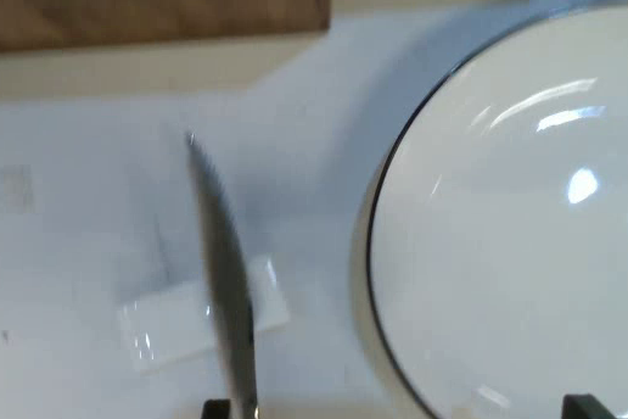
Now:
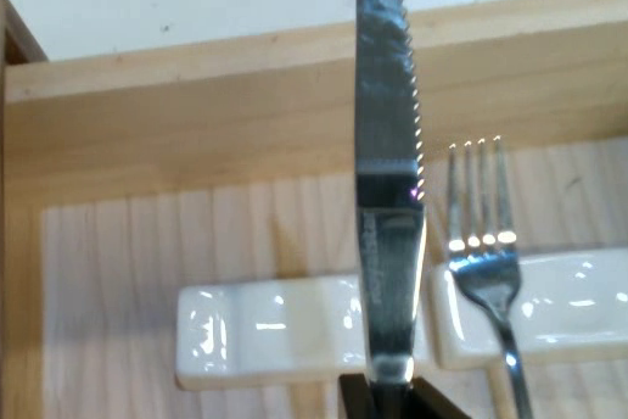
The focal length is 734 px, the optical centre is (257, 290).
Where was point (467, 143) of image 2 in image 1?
out of view
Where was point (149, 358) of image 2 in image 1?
out of view
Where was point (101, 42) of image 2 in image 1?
out of view
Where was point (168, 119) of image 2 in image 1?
out of view
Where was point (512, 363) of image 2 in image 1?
out of view
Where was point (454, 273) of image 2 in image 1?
out of view
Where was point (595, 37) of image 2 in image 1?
out of view
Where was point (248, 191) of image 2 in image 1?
out of view
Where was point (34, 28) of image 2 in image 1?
out of view
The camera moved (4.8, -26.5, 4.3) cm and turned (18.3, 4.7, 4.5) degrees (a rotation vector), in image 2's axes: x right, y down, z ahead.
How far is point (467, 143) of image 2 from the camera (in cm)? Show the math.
Match in image 1: out of view, so can't triangulate
Estimated depth ≈ 32.6 cm
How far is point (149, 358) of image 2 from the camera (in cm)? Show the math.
Match in image 1: out of view, so can't triangulate
Estimated depth ≈ 32.9 cm
